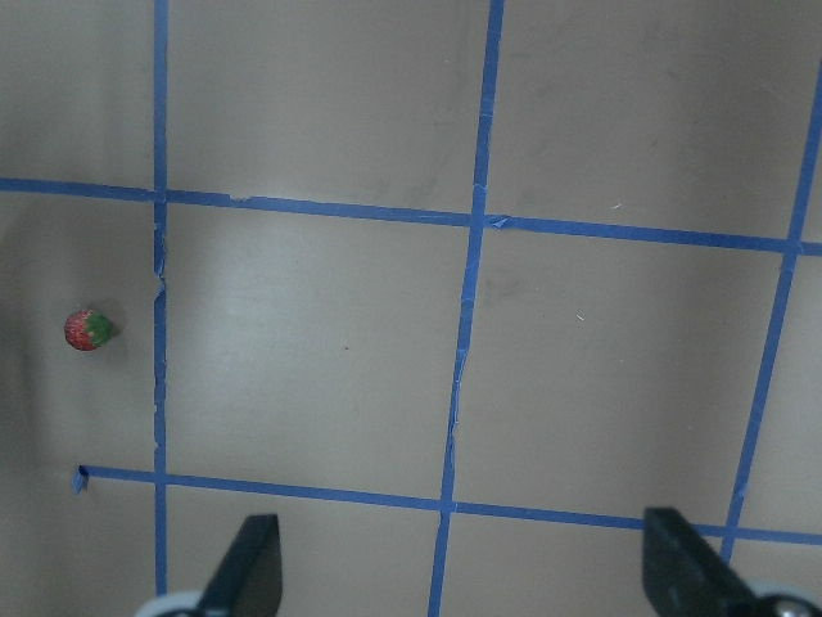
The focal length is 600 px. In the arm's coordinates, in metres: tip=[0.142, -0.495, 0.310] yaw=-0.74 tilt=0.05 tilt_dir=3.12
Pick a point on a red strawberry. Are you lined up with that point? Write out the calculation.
Red strawberry: at (86, 328)
Going straight down, the gripper lands at: (447, 328)
Gap right in the image: about -0.274 m
Gap up in the image: about 0.010 m
Image right, in the arm's axes = (cos(yaw), sin(yaw)) = (cos(-0.74), sin(-0.74)) = (0.738, -0.674)
Image up, in the arm's axes = (-sin(yaw), cos(yaw)) = (0.674, 0.738)
Move = gap right * image right + gap up * image up = -0.274 * (0.738, -0.674) + 0.010 * (0.674, 0.738) = (-0.195, 0.192) m
New position = tip + move = (0.142, -0.495) + (-0.195, 0.192) = (-0.053, -0.303) m
Length of the move = sqrt((-0.195)^2 + 0.192^2) = 0.274 m
Lined up (within 0.02 m)? 0.274 >= 0.02, so no
